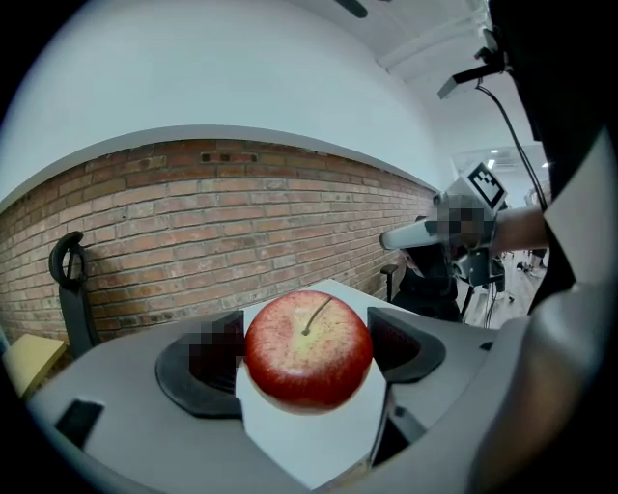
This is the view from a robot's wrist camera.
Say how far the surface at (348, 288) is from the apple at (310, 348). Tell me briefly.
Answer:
That's roughly 25.0 inches.
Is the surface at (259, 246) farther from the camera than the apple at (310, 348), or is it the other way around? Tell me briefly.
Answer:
The surface at (259, 246) is further away.
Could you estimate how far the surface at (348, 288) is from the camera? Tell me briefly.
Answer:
Maybe 25.6 inches.
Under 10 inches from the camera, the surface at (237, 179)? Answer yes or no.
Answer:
no
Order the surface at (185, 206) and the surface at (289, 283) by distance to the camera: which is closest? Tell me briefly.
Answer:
The surface at (185, 206) is the nearer one.
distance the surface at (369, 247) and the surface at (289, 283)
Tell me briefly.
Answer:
Estimated: 24.2 inches.
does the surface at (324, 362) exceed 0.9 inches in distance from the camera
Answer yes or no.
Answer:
yes
